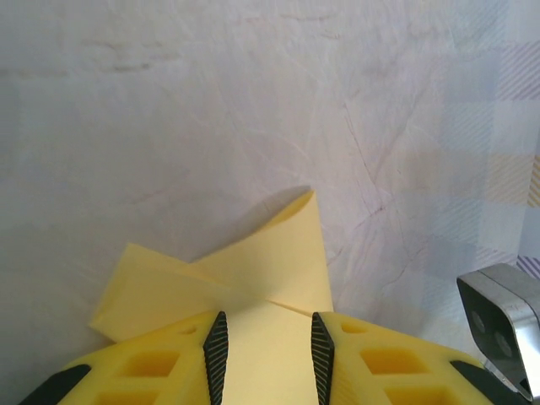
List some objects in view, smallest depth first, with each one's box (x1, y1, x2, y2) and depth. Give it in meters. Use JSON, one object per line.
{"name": "folded yellow paper", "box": [91, 192, 332, 405], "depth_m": 0.110}
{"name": "silver metal device", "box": [457, 264, 540, 405], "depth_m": 0.129}

